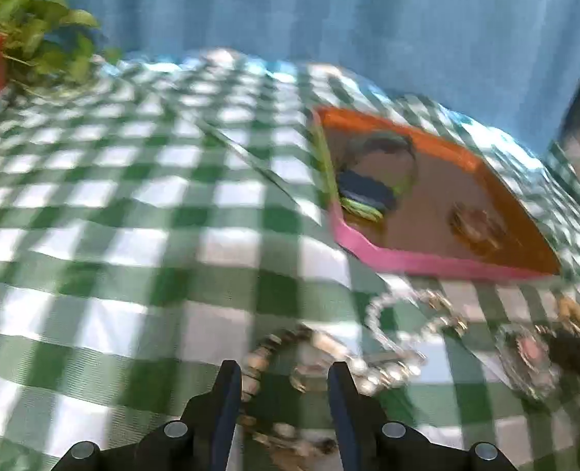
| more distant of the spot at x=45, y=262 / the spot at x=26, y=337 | the spot at x=45, y=262 |
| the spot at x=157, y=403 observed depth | 4.5 inches |
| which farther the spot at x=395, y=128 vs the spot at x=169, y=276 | the spot at x=395, y=128 |
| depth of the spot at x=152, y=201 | 8.3 inches |
